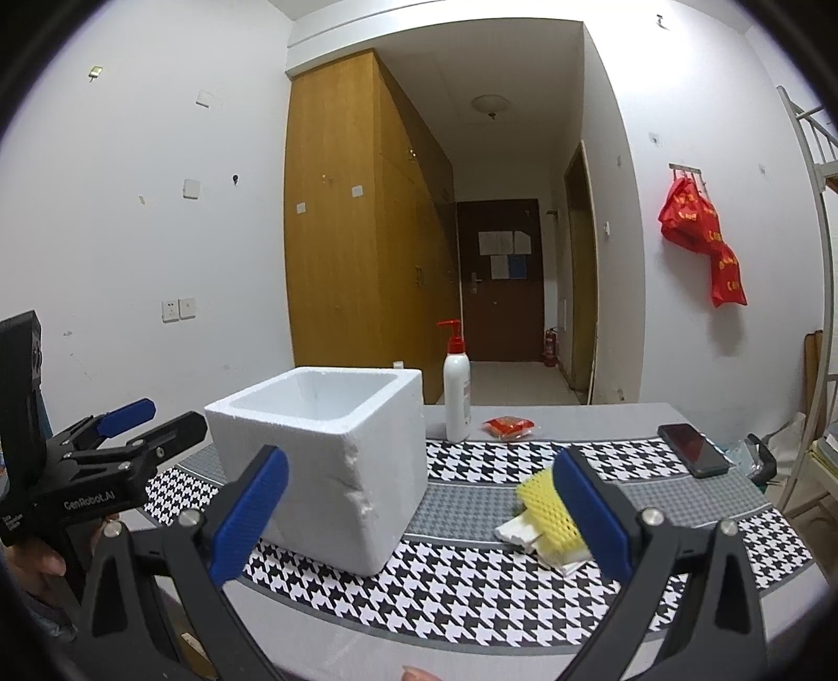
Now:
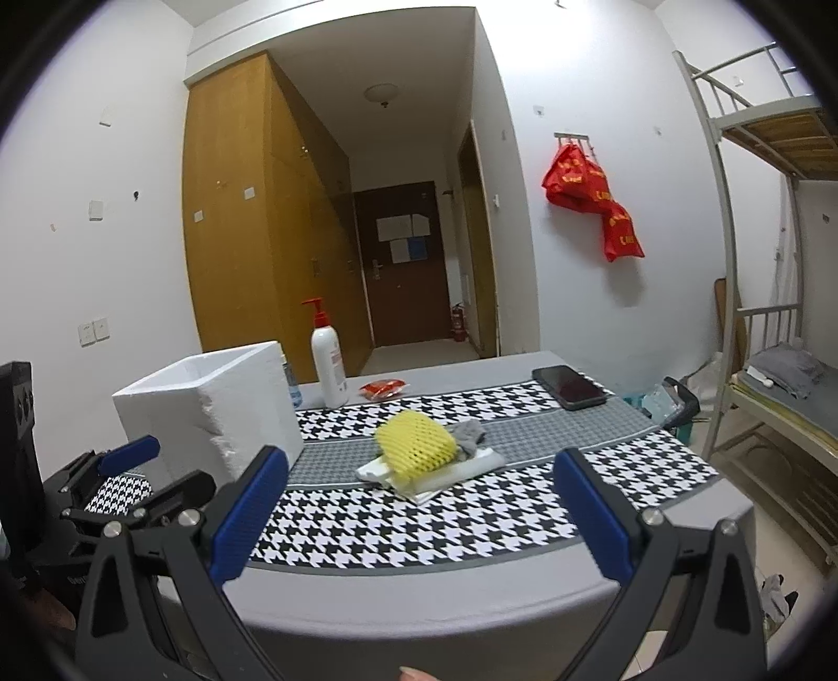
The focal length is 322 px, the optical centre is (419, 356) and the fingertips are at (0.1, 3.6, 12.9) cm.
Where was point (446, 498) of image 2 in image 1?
[591, 570]
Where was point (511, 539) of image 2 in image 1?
[653, 619]
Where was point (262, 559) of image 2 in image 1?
[385, 626]
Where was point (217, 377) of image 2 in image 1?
[364, 421]
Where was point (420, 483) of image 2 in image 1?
[571, 553]
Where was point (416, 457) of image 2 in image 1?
[574, 528]
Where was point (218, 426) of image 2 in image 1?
[359, 480]
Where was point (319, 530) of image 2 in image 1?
[455, 597]
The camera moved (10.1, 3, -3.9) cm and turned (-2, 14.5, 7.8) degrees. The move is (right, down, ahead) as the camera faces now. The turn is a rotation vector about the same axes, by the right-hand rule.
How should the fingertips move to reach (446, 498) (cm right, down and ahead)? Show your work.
Same point in image 1: (591, 570)
Lens distortion: too large to triangulate
Depth ~ 30.6 cm
Right of the camera ~ 2.7 cm
Down from the camera ~ 14.6 cm
From the fingertips = (right, down, depth) - fingertips = (2.7, 14.6, 30.6) - (0.1, 3.6, 12.9) = (2.6, 11.0, 17.7) cm
Would the fingertips close on that exact spot? no
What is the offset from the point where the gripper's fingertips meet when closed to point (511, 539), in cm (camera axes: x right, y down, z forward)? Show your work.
Same point in image 1: (653, 619)
Lens distortion: too large to triangulate
Depth ~ 23.8 cm
Right of the camera ~ 7.9 cm
Down from the camera ~ 15.8 cm
From the fingertips = (right, down, depth) - fingertips = (7.9, 15.8, 23.8) - (0.1, 3.6, 12.9) = (7.8, 12.2, 10.9) cm
Would the fingertips close on that exact spot? no
